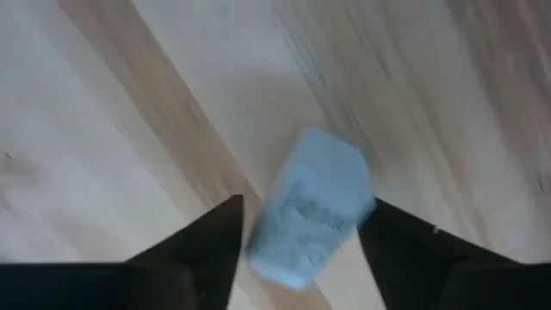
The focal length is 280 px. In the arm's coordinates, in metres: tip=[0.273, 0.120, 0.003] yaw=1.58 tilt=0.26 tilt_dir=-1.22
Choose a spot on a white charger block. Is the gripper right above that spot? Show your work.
White charger block: at (320, 201)
Where the gripper would land: (303, 206)
Error right in the image ≈ 0.007 m
Error up in the image ≈ 0.013 m
Image right, in the arm's axes = (cos(yaw), sin(yaw)) = (cos(1.58), sin(1.58)) = (-0.009, 1.000)
Image up, in the arm's axes = (-sin(yaw), cos(yaw)) = (-1.000, -0.009)
Move = error right × image right + error up × image up = 0.007 × (-0.009, 1.000) + 0.013 × (-1.000, -0.009) = (-0.013, 0.007) m
Goal = tip + move = (0.273, 0.120) + (-0.013, 0.007) = (0.260, 0.127) m
Distance to move = √((-0.013)² + 0.007²) = 0.015 m
Lined up (within 0.02 m)? 0.015 < 0.02, so yes
